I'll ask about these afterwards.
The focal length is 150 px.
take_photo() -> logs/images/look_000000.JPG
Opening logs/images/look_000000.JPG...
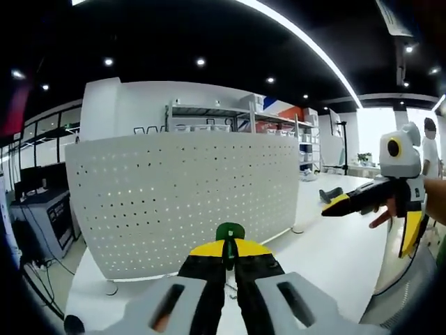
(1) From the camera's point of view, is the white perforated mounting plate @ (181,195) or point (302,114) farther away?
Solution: point (302,114)
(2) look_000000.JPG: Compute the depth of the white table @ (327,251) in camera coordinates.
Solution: 350 mm
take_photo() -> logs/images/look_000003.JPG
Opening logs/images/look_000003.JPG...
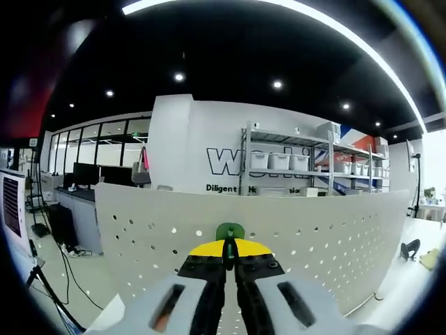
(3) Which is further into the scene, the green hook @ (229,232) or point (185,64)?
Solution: point (185,64)
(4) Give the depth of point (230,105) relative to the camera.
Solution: 2653 mm
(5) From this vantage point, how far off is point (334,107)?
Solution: 2650 mm
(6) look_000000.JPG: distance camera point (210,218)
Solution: 359 mm
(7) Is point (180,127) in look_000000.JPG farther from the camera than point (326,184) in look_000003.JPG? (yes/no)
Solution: no
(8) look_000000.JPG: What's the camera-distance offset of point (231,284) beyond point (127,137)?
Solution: 47 mm
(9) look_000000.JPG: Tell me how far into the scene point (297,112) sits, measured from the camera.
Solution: 4331 mm
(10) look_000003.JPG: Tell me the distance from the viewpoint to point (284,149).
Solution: 2659 mm
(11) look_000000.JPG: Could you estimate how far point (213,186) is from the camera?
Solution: 355 mm
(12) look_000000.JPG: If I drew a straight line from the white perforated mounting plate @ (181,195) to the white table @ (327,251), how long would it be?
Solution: 488 mm
